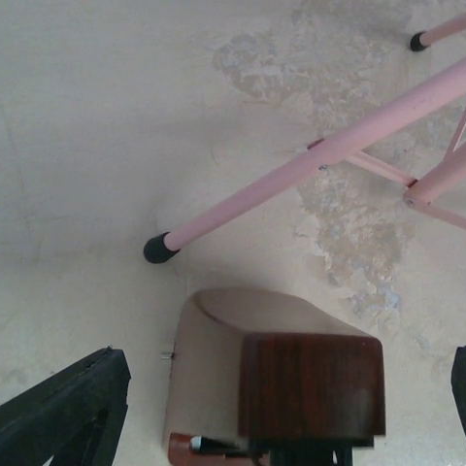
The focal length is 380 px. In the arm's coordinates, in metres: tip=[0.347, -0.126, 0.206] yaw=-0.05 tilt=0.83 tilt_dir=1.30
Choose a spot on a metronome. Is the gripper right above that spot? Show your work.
Metronome: pixel (308, 383)
Going straight down, the gripper lands at: (289, 368)
Offset right in the image ≈ 0.004 m
Offset up in the image ≈ -0.004 m
Image right, in the arm's axes = (cos(yaw), sin(yaw)) = (cos(-0.05), sin(-0.05)) = (0.999, -0.050)
Image up, in the arm's axes = (-sin(yaw), cos(yaw)) = (0.050, 0.999)
Move = offset right * image right + offset up * image up = 0.004 * (0.999, -0.050) + (-0.004) * (0.050, 0.999) = (0.004, -0.004) m
New position = tip + move = (0.347, -0.126) + (0.004, -0.004) = (0.351, -0.130) m
Distance to move = sqrt(0.004^2 + (-0.004)^2) = 0.006 m
Lined up (within 0.02 m)? 0.006 < 0.02, so yes
